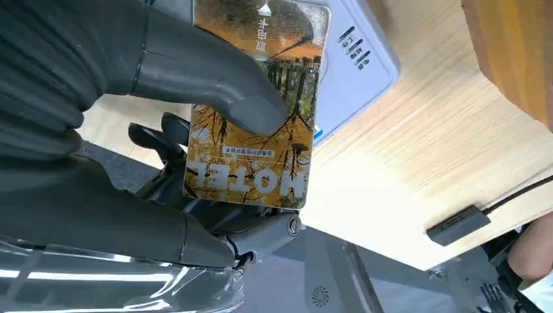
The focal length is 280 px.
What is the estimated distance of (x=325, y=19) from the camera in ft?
0.372

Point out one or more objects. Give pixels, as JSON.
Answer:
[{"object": "sensor", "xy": [349, 72]}, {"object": "card", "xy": [250, 171]}]

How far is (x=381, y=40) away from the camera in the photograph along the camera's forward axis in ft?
0.440
